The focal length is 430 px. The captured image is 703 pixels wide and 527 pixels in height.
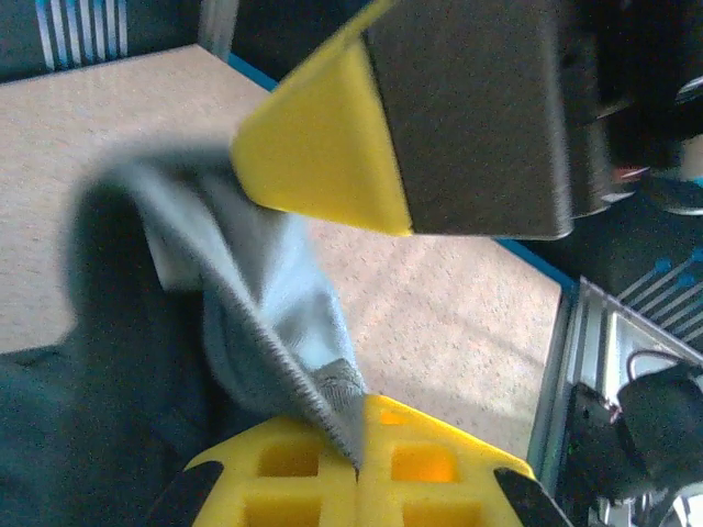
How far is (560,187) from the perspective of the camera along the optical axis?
7.7cm

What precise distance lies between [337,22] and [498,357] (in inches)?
20.81

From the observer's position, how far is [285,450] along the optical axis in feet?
0.232

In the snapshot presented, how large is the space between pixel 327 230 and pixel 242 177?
1.416ft

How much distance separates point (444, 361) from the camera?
1.496 ft

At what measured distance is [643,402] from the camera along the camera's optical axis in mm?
353

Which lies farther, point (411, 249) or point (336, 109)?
point (411, 249)

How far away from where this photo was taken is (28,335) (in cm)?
32.4

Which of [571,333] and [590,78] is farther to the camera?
[571,333]

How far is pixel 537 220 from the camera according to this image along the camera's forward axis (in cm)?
8.0

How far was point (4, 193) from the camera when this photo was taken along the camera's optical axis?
39.7cm

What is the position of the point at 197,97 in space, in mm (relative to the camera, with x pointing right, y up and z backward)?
(-222, 239, -612)

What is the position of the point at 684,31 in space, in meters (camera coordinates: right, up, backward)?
(0.056, 0.039, -0.071)

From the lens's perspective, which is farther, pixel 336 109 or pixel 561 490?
pixel 561 490

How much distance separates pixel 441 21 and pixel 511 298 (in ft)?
1.792

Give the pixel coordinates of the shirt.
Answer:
(276, 318)

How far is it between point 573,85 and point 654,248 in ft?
2.085

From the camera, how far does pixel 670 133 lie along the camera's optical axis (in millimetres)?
88
